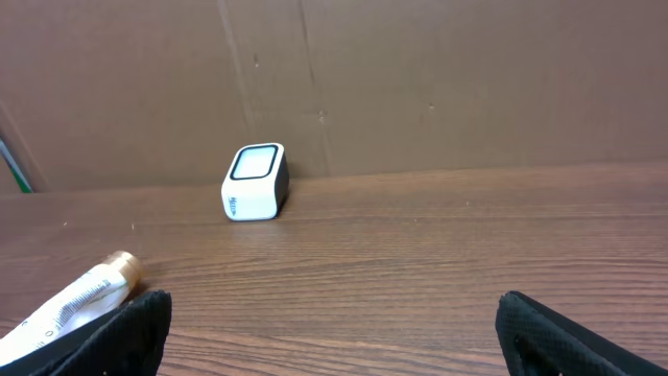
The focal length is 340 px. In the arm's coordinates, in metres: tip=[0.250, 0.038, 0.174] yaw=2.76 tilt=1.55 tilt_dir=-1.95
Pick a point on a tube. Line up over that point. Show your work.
Tube: pixel (96, 292)
Spot straight below the gripper: below the picture
Error right in the picture ~ -0.279 m
Error up in the picture ~ 0.207 m
Picture right, in the arm's axes = (cos(yaw), sin(yaw)) = (cos(2.76), sin(2.76)) = (-0.928, 0.372)
Picture up, in the arm's axes = (-sin(yaw), cos(yaw)) = (-0.372, -0.928)
Move = error right * picture right + error up * picture up = -0.279 * (-0.928, 0.372) + 0.207 * (-0.372, -0.928) = (0.182, -0.296) m
Goal = tip + move = (0.250, 0.038) + (0.182, -0.296) = (0.432, -0.258) m
Length of the move = sqrt(0.182**2 + (-0.296)**2) = 0.347 m
Lined up before the move (within 0.02 m)? 0.347 >= 0.02, so no
